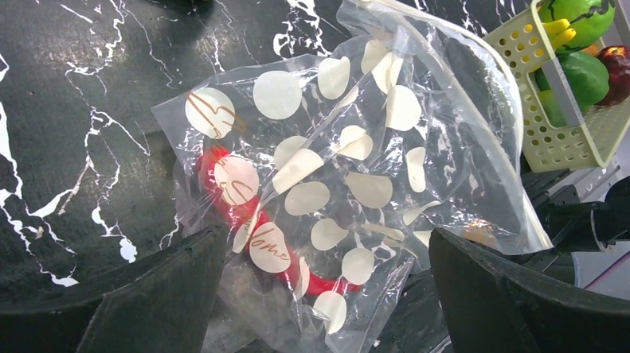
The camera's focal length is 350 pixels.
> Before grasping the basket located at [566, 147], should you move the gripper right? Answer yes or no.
Yes.
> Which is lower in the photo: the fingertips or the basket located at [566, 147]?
The fingertips.
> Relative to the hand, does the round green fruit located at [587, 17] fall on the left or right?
right
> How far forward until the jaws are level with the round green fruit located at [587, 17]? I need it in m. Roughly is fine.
0.33
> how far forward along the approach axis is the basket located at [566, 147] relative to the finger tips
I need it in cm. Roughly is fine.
22
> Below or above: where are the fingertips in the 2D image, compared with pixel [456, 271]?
Above.
